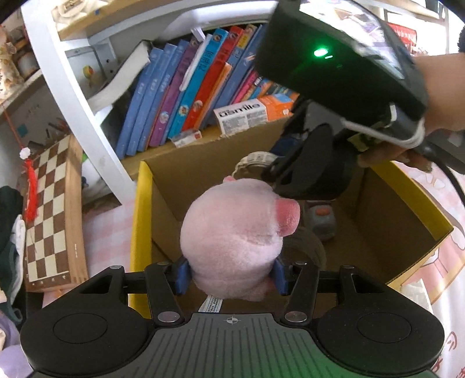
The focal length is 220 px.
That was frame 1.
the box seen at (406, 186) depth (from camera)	14 centimeters.
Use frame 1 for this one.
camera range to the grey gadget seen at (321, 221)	22 centimeters.
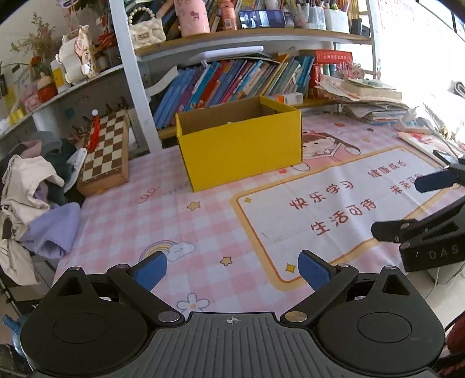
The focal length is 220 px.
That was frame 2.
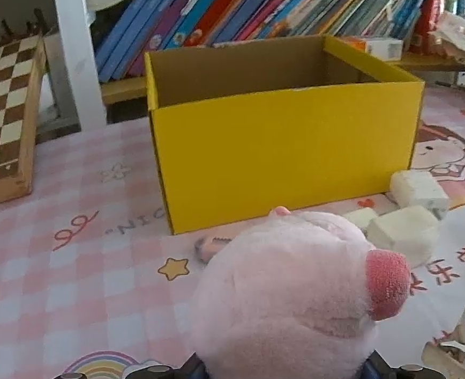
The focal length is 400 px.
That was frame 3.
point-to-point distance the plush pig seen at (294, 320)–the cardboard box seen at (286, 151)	24 centimeters.
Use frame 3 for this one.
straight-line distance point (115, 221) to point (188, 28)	38 centimeters.
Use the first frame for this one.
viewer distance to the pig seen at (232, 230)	11 centimeters.
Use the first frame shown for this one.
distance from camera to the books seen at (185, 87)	35 centimeters.
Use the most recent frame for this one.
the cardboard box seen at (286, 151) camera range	33 centimeters.
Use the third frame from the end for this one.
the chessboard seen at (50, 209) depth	26 centimeters.
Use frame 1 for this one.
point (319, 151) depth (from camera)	11 centimeters.
